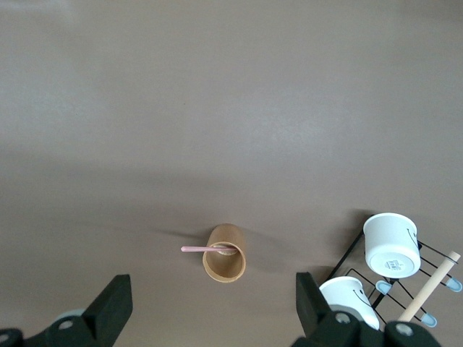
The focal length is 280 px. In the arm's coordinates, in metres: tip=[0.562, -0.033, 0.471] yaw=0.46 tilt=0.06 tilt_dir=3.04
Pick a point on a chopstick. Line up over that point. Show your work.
Chopstick: at (206, 249)
Going straight down, the gripper lands at: (236, 183)
Offset right in the picture: about -0.051 m
Offset up in the picture: about -0.104 m
Picture right, in the arm's axes = (cos(yaw), sin(yaw)) = (cos(0.46), sin(0.46)) = (0.896, 0.444)
Picture up, in the arm's axes = (-sin(yaw), cos(yaw)) = (-0.444, 0.896)
Move = offset right * picture right + offset up * picture up = -0.051 * (0.896, 0.444) + (-0.104) * (-0.444, 0.896) = (0.000, -0.116) m
New position = tip + move = (0.562, -0.033) + (0.000, -0.116) = (0.562, -0.149) m
Length of the move = sqrt(0.000^2 + (-0.116)^2) = 0.116 m
Lined up before the move (within 0.02 m)? 0.116 >= 0.02, so no
